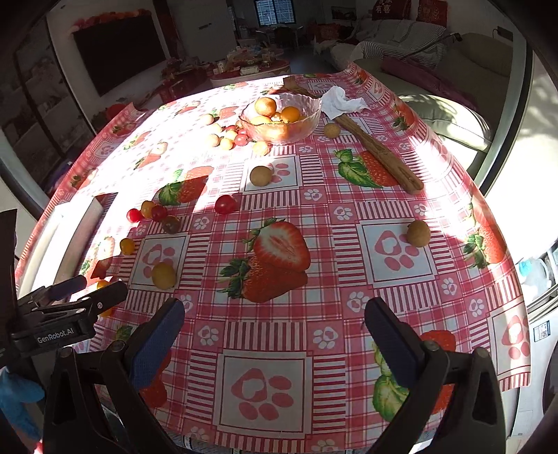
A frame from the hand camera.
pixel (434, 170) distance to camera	0.214 m
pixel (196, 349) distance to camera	0.157 m
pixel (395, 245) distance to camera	0.185 m
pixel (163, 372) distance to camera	0.146 m
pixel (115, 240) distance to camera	0.246 m
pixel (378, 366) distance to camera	0.129 m
